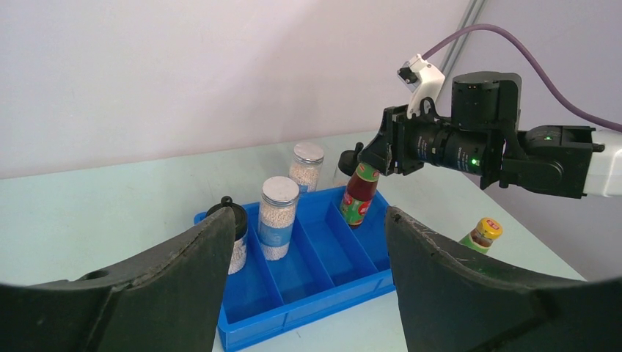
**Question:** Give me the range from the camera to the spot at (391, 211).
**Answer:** 5.5 in

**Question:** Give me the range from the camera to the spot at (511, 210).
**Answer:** 33.4 in

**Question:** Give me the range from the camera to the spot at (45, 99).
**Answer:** 21.1 in

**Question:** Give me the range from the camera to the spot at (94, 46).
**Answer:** 20.4 in

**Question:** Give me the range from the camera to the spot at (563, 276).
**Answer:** 26.2 in

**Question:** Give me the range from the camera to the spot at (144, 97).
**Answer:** 24.0 in

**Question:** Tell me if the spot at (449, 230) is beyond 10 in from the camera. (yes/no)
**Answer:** yes

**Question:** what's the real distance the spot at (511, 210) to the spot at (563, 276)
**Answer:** 8.6 in

